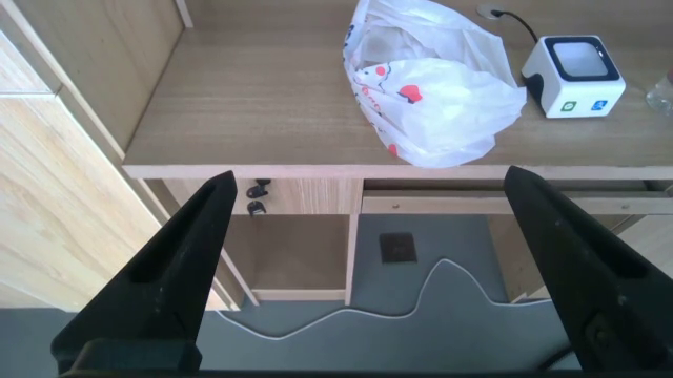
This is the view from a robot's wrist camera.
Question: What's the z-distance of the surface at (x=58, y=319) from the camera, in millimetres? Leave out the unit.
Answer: 979

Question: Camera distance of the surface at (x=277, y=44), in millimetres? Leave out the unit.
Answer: 592

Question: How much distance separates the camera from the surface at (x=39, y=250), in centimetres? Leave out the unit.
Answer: 62.9

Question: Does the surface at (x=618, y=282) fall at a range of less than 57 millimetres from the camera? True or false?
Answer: False

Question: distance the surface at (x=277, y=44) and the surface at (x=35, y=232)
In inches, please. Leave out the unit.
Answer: 20.5

